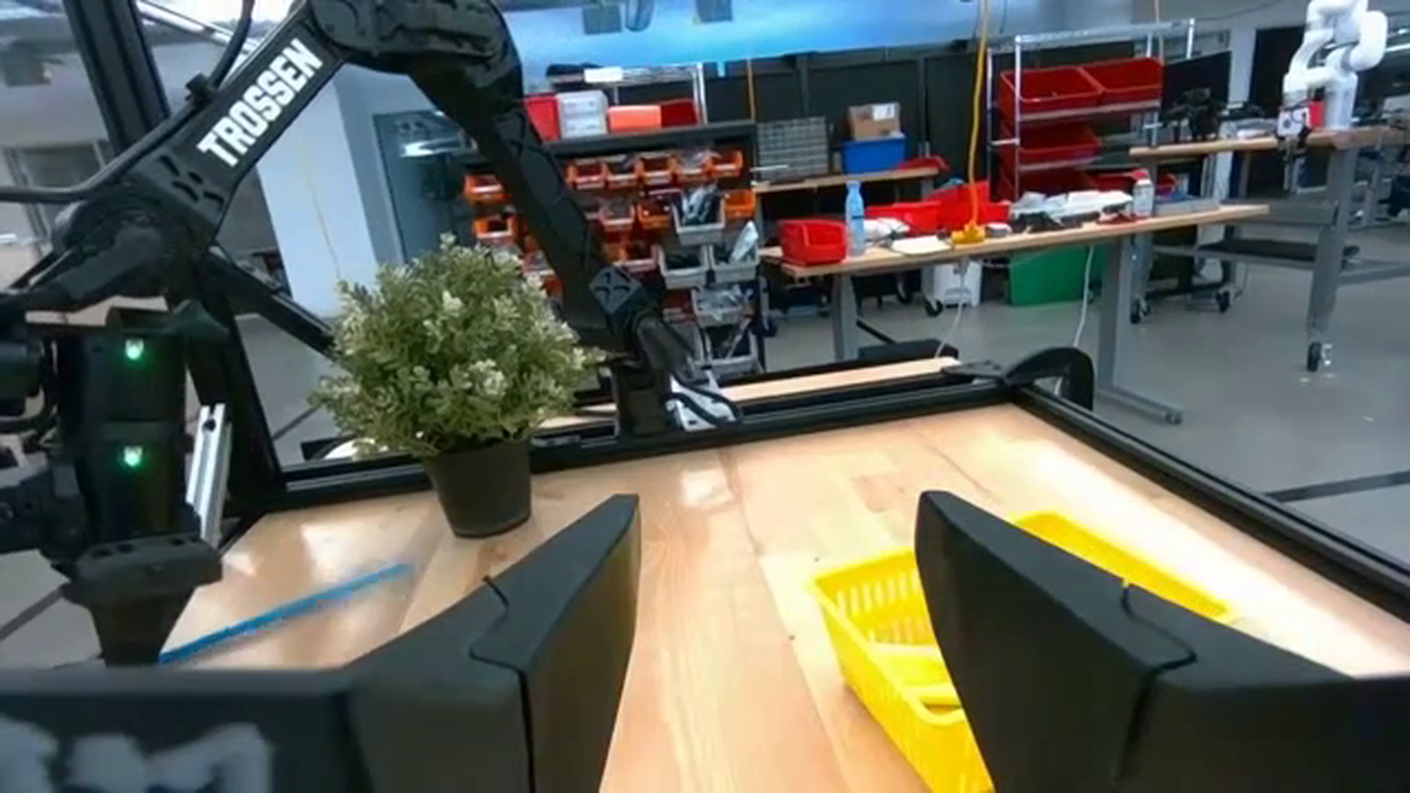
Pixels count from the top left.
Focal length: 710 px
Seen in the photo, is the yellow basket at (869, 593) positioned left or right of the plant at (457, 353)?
right
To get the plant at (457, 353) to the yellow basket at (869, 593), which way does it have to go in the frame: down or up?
down
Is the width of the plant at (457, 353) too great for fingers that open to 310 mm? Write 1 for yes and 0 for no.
0
